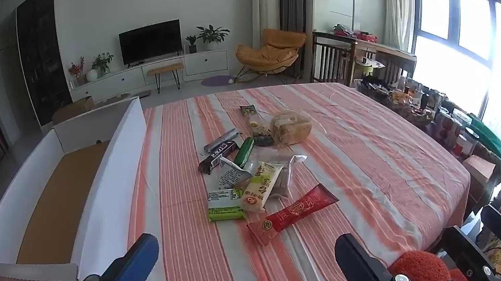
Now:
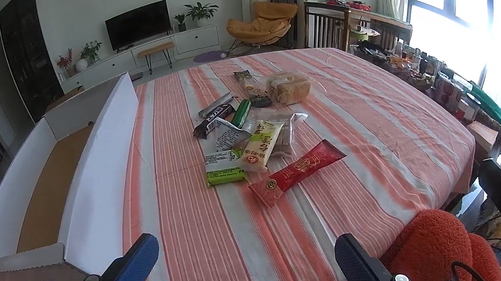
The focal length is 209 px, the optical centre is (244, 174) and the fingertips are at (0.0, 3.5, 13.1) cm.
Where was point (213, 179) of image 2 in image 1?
[214, 215]
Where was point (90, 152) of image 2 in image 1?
[101, 179]
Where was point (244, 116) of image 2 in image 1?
[246, 155]
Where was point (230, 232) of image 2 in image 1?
[227, 266]
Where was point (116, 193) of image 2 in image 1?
[123, 219]
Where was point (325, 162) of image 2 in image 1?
[318, 206]
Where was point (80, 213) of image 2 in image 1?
[92, 238]
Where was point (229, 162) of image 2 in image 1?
[230, 200]
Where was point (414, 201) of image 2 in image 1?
[400, 243]
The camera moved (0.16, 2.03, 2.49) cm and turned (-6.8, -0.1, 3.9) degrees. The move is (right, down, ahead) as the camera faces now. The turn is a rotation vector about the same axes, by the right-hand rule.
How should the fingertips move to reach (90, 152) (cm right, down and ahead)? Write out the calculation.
In image 1: (101, 179)
Lens distortion: too large to triangulate
Estimated depth ≈ 20.1 cm
Right of the camera ≈ -18.7 cm
Down from the camera ≈ -2.7 cm
From the fingertips = (right, down, depth) - fingertips = (-18.7, -2.7, 20.1) - (0.0, 3.5, 13.1) = (-18.7, -6.2, 7.0) cm
Would the fingertips close on that exact spot? no
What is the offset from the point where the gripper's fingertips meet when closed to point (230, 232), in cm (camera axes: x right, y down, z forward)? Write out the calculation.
In image 1: (227, 266)
Lens distortion: small
Corrected for the turn = (227, 266) rotated by (6.8, 0.1, -3.9) degrees = (233, 239)
Disparity in y = 239 - 232 = 7 px, too small to triangulate
Estimated depth ≈ 23.2 cm
Right of the camera ≈ -1.7 cm
Down from the camera ≈ 6.6 cm
From the fingertips = (right, down, depth) - fingertips = (-1.7, 6.6, 23.2) - (0.0, 3.5, 13.1) = (-1.7, 3.1, 10.1) cm
Would the fingertips close on that exact spot? no
